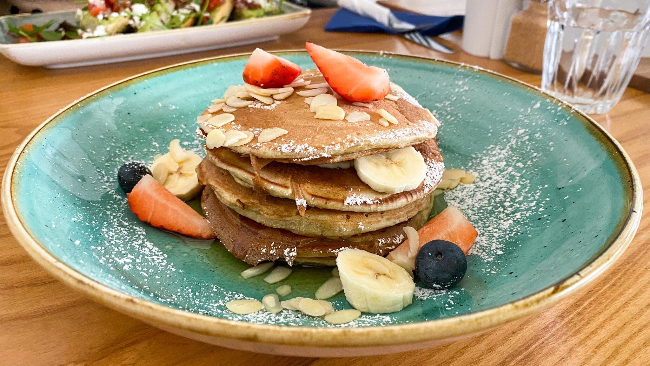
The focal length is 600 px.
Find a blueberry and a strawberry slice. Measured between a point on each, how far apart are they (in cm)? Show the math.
Blueberry: at (441, 264), depth ≈ 21.8 cm
Strawberry slice: at (441, 231), depth ≈ 24.9 cm
Offset in the image plane ≈ 1.1 cm
Depth offset = 24.9 - 21.8 = 3.1 cm
Straight-line distance = √(offset in the image plane² + depth offset²) = √(1.1² + 3.1²) = 3.3 cm
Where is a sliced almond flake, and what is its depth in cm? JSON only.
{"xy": [298, 300], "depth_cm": 21.7}
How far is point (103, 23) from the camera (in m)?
0.470
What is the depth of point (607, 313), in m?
0.219
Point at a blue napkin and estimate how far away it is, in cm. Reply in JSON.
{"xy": [374, 26], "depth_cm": 53.7}
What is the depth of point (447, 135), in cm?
32.8
